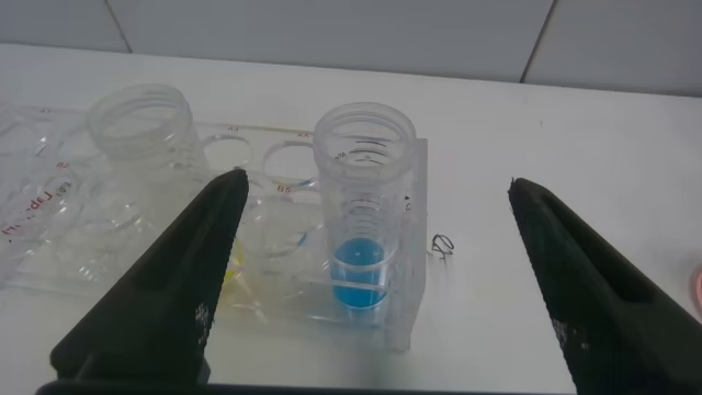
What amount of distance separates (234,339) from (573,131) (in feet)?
0.970

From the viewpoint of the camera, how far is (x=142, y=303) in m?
0.071

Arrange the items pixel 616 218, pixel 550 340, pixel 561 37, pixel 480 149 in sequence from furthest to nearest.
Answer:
pixel 561 37 → pixel 480 149 → pixel 616 218 → pixel 550 340

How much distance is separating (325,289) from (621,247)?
7.35 inches

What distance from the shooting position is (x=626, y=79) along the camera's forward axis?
0.318 m

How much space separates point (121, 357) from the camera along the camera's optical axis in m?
0.061

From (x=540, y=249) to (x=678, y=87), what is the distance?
0.345 meters

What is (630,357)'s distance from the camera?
68mm

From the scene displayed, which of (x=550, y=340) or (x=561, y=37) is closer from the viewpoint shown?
(x=550, y=340)

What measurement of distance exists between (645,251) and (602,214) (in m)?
0.032

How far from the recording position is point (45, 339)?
18.4cm

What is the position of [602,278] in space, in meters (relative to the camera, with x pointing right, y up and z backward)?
(0.058, -0.018, -0.080)

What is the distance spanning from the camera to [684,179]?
0.844 ft

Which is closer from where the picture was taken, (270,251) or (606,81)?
(270,251)

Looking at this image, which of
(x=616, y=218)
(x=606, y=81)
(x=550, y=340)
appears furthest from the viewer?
(x=606, y=81)

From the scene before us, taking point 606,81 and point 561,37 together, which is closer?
point 561,37

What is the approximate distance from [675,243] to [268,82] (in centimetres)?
33.0

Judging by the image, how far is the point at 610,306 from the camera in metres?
0.074

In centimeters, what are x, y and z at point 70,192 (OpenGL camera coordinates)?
(-18.9, 0.6, -24.0)

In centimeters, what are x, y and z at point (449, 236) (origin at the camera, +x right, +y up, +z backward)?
(6.4, -2.2, -22.6)

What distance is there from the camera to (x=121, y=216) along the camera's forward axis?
0.732ft

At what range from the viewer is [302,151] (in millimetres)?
274

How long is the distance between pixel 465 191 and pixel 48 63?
41.2 centimetres
